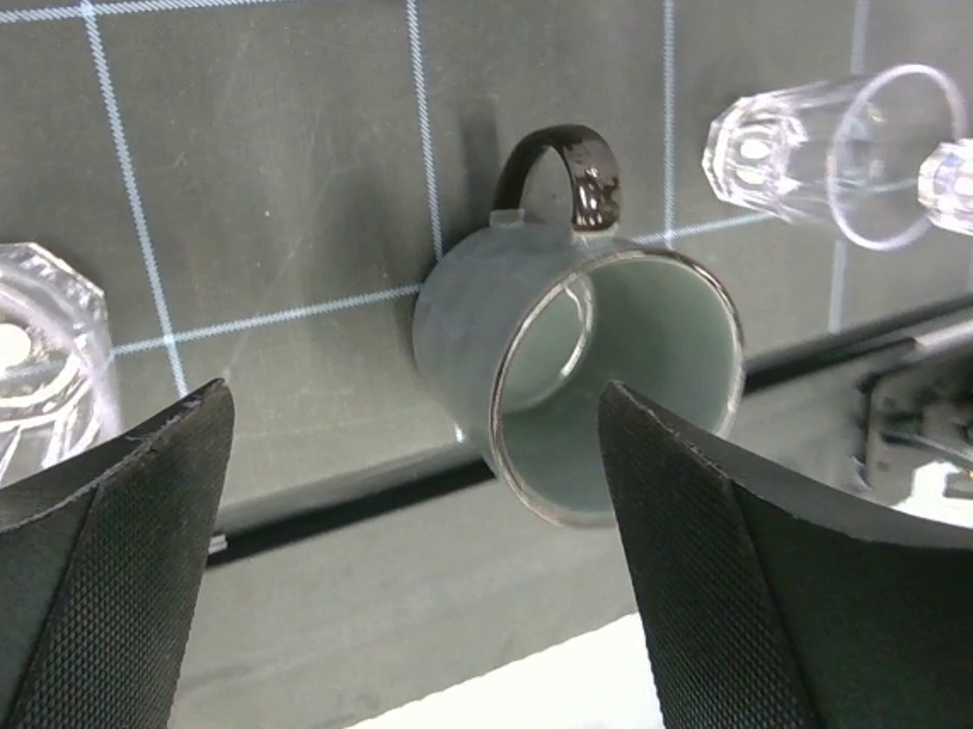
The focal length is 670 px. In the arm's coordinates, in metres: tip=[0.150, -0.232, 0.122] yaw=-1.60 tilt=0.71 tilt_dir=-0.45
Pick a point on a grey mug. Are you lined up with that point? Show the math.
Grey mug: pixel (564, 370)
Going straight down, the gripper lands at: (317, 306)
Gap right in the image ≈ 0.108 m
Gap up in the image ≈ -0.035 m
Image right, in the arm's axes = (cos(yaw), sin(yaw)) = (cos(-1.60), sin(-1.60)) = (-0.029, -1.000)
Image up, in the arm's axes = (-sin(yaw), cos(yaw)) = (1.000, -0.029)
Move = gap right × image right + gap up × image up = 0.108 × (-0.029, -1.000) + (-0.035) × (1.000, -0.029) = (-0.038, -0.107) m
New position = tip + move = (0.150, -0.232) + (-0.038, -0.107) = (0.112, -0.339) m
Distance to move = √((-0.038)² + (-0.107)²) = 0.114 m
Lined up (within 0.02 m)? 0.114 ≥ 0.02, so no
